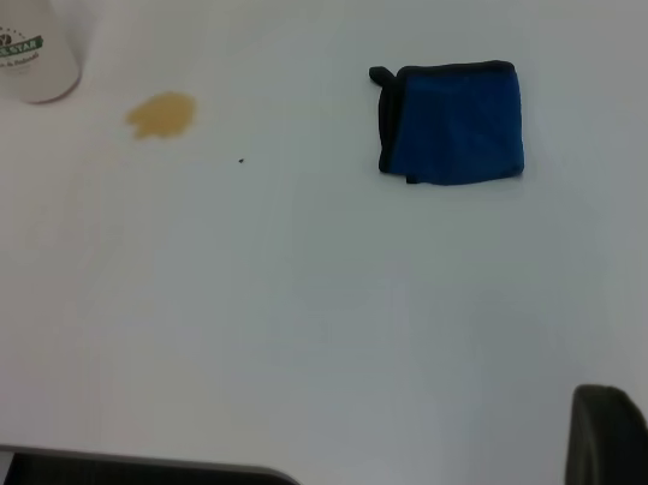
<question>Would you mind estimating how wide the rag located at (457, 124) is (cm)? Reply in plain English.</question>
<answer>The true width of the rag located at (457, 124) is 11.4 centimetres.</answer>
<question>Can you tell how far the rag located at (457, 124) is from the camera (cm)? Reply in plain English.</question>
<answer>The distance from the camera to the rag located at (457, 124) is 58.7 centimetres.</answer>
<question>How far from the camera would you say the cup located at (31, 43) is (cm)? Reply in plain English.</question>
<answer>The cup located at (31, 43) is at a depth of 55.9 centimetres.</answer>
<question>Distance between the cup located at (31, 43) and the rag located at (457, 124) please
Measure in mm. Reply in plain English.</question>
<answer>The segment joining the cup located at (31, 43) and the rag located at (457, 124) has a length of 332 millimetres.</answer>
